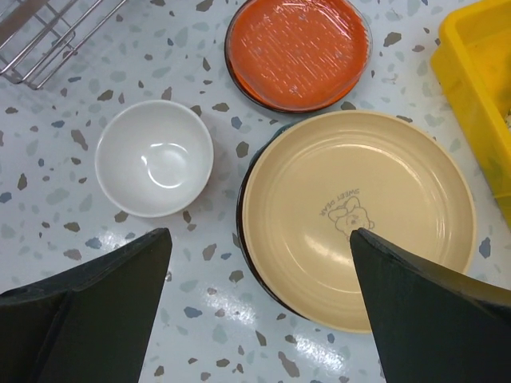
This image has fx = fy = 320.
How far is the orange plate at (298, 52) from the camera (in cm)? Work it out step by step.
True size ≈ 15.3 cm
Opposite edges: (226, 56), (368, 56)
Size in the image = 368 - 226 = 142 px
Distance from the camera = focal length · true size / size in the image = 320 · 15.3 / 142 = 34.5 cm
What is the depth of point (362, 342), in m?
0.326
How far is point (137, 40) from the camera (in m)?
0.378
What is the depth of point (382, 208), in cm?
29.6
